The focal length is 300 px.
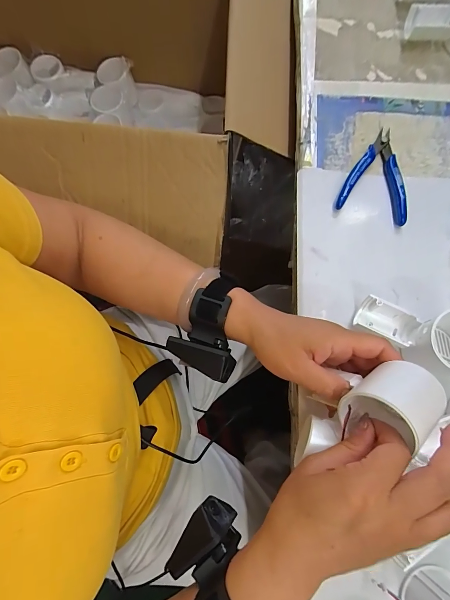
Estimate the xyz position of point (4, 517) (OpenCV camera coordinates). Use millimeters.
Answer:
(-119, 120, 150)

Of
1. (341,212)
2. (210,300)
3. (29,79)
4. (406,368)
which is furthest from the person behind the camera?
(29,79)

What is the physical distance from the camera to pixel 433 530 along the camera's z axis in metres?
0.152

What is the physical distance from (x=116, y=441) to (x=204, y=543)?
0.102 meters

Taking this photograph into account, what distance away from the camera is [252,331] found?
0.261 meters

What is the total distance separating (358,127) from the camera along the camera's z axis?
39.5 cm

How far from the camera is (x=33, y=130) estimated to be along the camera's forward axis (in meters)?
0.384

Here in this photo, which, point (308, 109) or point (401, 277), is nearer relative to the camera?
point (401, 277)

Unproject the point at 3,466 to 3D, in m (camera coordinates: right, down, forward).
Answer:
(-0.119, 0.092, 0.154)

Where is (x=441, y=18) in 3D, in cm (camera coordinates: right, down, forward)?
(27.0, -33.4, 42.2)

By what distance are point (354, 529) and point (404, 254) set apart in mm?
289

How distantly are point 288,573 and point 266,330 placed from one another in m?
0.173

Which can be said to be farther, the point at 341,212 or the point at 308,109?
the point at 308,109

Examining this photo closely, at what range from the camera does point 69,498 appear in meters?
0.174

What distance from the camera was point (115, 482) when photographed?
20.1 cm

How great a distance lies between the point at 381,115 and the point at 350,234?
16.5cm

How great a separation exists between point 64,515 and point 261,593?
0.134 metres

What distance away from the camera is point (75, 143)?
384 millimetres

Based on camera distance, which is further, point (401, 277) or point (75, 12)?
point (75, 12)

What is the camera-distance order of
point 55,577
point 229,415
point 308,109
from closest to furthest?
point 55,577
point 308,109
point 229,415

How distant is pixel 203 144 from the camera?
38.2cm

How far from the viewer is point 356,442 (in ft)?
0.651

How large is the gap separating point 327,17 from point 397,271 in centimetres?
35.6
